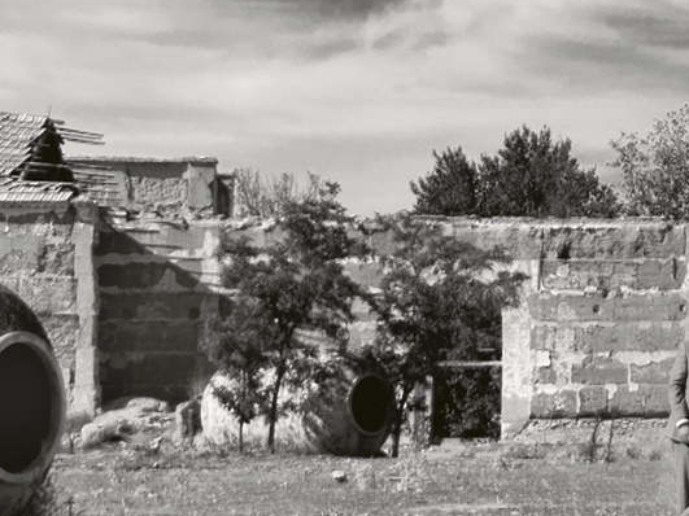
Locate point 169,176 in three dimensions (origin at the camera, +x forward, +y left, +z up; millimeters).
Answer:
(41327, 3560, 1647)

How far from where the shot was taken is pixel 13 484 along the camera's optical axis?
10398 millimetres

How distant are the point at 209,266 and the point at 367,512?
10954mm

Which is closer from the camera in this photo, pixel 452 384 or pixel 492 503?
pixel 492 503

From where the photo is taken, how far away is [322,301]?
21.9 m

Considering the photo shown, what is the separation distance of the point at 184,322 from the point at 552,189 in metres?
27.5

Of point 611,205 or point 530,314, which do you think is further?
point 611,205

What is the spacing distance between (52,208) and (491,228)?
213 inches

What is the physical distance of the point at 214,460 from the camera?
19.8 meters

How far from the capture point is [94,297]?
23.9m

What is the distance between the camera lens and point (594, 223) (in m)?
22.4

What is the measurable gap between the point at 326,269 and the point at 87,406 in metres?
3.49

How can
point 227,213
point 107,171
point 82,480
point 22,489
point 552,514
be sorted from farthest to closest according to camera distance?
point 227,213 > point 107,171 > point 82,480 > point 552,514 > point 22,489

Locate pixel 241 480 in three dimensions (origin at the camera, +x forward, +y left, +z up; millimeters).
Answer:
(16908, 851, -1840)

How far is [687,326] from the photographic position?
20.6 metres

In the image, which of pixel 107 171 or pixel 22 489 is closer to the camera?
pixel 22 489

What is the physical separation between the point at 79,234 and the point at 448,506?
1112 centimetres

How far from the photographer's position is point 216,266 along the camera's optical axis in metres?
24.0

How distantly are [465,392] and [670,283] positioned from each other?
16.1 ft

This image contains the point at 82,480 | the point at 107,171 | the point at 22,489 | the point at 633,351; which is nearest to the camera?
the point at 22,489

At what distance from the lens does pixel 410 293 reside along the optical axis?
22.2m

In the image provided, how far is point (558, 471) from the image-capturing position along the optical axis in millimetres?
18179

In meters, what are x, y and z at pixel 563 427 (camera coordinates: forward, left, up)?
(21.38, -2.28, -1.76)
